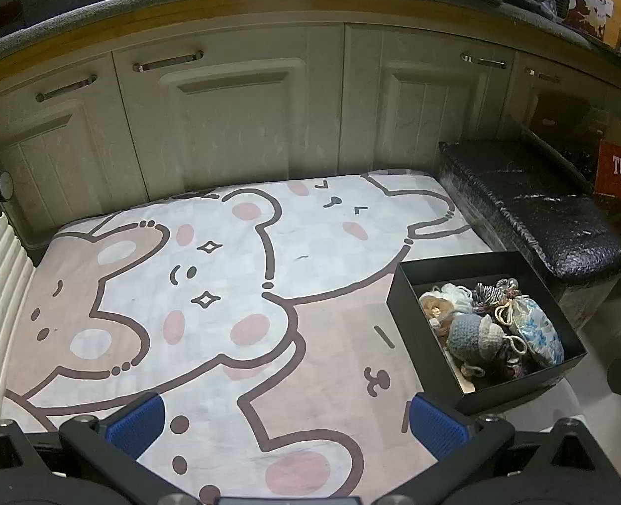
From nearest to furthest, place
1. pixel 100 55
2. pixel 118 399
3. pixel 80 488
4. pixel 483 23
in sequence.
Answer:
pixel 80 488
pixel 118 399
pixel 100 55
pixel 483 23

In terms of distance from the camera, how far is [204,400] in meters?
0.348

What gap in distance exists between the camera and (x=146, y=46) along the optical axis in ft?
1.343

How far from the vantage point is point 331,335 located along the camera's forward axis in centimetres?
43.0

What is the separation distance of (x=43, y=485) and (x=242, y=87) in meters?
0.579

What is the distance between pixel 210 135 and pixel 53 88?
0.845 feet

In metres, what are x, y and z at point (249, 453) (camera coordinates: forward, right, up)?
(0.310, -0.056, -0.186)

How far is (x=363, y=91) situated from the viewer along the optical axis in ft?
1.932

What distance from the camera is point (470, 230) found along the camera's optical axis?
57.5 cm

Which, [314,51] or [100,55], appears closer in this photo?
[100,55]

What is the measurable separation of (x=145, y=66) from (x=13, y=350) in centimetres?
41.2

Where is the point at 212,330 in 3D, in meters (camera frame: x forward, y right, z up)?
(0.415, -0.113, -0.089)

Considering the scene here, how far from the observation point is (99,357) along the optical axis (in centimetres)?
36.5

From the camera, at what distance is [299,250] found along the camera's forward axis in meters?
0.536

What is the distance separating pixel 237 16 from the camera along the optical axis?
441 millimetres

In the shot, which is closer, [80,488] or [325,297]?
[80,488]

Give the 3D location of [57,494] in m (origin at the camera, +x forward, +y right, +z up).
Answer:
(0.047, -0.047, -0.043)

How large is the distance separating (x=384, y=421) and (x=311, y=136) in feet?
1.566

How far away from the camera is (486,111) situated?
0.612m

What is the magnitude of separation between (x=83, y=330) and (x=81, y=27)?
39.2cm

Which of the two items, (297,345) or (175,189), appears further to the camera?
(175,189)

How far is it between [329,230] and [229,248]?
0.155 meters

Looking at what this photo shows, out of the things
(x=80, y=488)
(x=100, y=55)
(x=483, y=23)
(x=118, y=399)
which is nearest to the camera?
(x=80, y=488)
